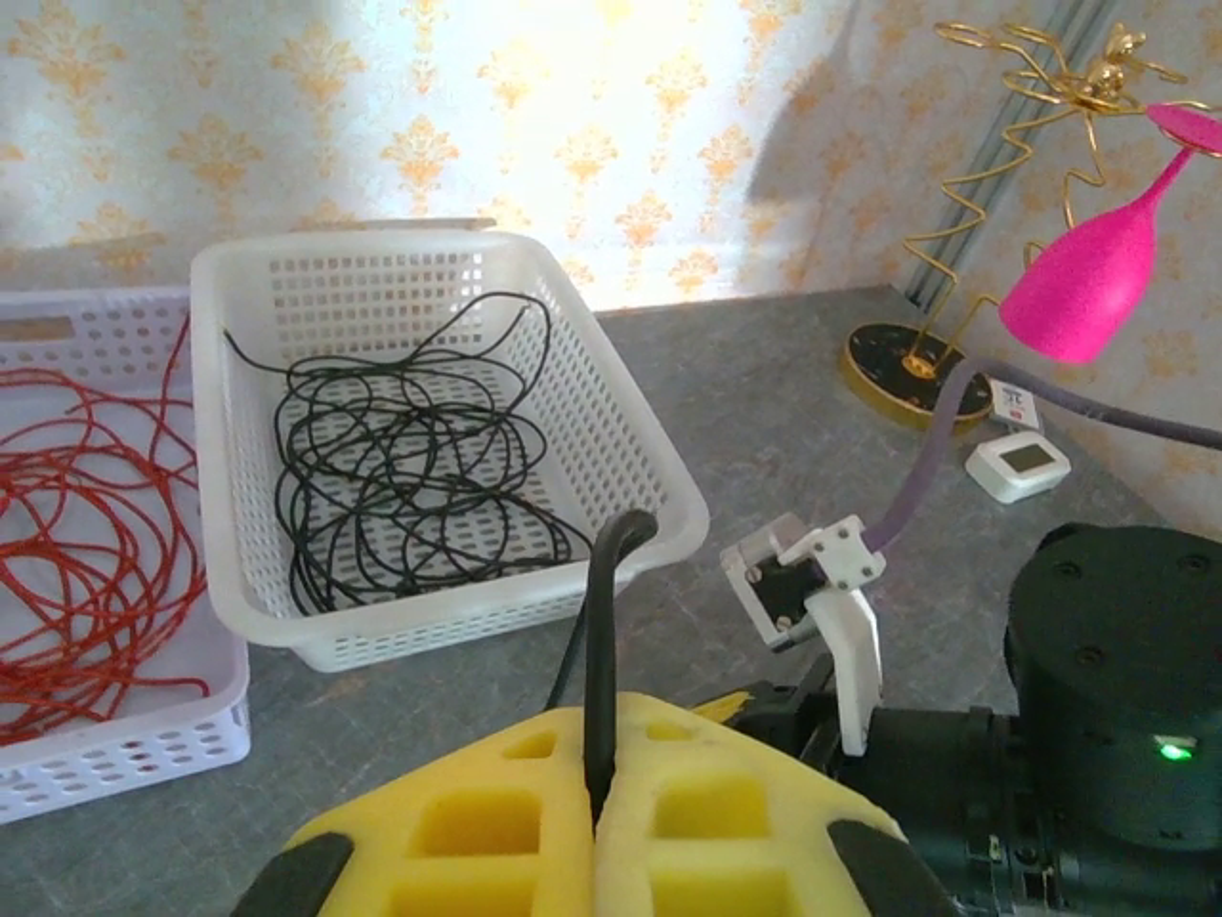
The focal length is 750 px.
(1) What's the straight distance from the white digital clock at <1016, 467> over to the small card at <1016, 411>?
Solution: Roughly 117 millimeters.
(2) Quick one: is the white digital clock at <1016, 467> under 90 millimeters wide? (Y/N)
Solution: Y.
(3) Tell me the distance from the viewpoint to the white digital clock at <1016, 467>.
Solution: Roughly 661 millimeters.
